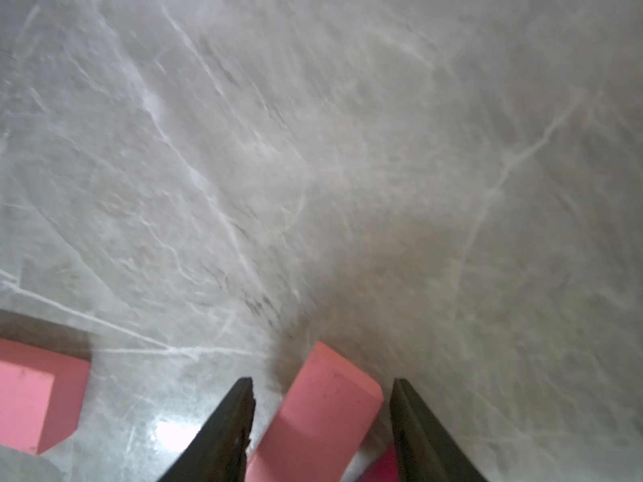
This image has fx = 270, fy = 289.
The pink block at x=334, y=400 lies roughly 0.2 in from the fingertips.
